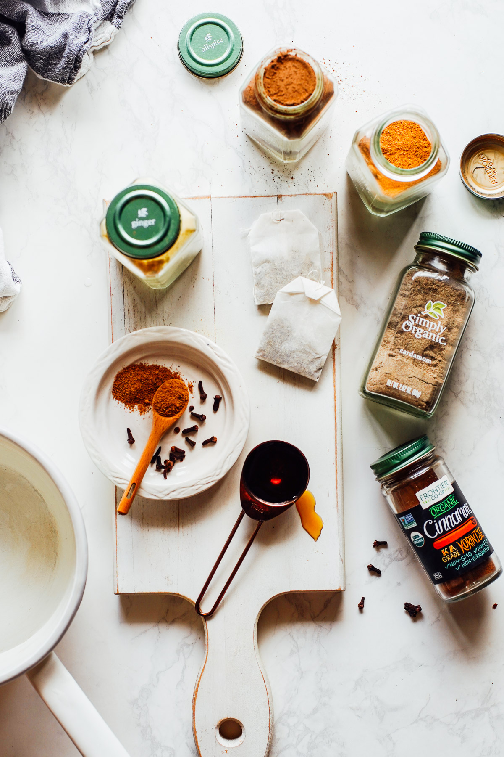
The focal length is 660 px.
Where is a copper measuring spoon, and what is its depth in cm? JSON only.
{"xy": [263, 497], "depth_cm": 41.9}
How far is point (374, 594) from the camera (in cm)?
44.8
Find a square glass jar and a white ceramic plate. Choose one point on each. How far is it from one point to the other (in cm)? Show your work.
Square glass jar: pixel (286, 119), depth ≈ 39.5 cm
White ceramic plate: pixel (119, 419), depth ≈ 43.1 cm
Offset across the image ≈ 21.0 cm
Depth offset = 43.1 − 39.5 = 3.6 cm
Total distance = √(offset across the image² + depth offset²) = √(21.0² + 3.6²) = 21.3 cm
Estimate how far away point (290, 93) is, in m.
0.393
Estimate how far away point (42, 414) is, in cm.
45.7
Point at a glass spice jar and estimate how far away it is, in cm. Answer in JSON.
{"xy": [422, 327], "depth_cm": 40.8}
